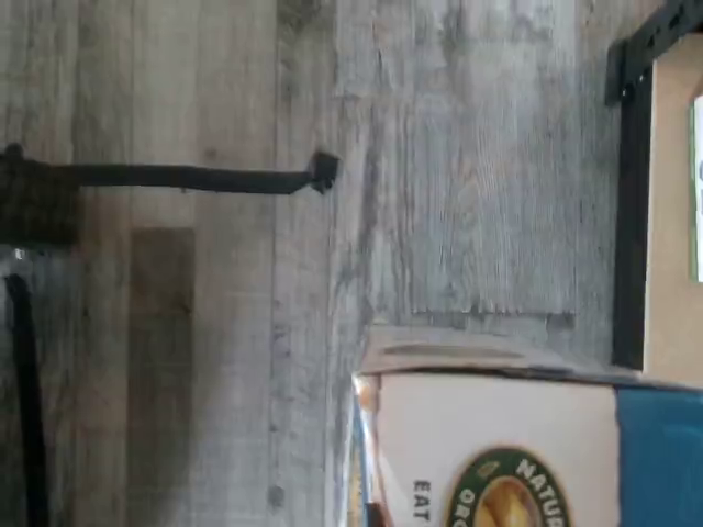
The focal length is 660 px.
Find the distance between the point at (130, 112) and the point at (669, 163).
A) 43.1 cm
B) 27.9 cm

A)

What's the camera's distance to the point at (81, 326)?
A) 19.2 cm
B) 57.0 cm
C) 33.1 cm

B)

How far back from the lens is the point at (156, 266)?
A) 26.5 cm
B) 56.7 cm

B)

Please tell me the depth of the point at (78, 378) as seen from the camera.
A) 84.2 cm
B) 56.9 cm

B)

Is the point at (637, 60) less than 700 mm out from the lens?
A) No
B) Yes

B)

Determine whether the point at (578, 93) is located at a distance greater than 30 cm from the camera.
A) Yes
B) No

A)

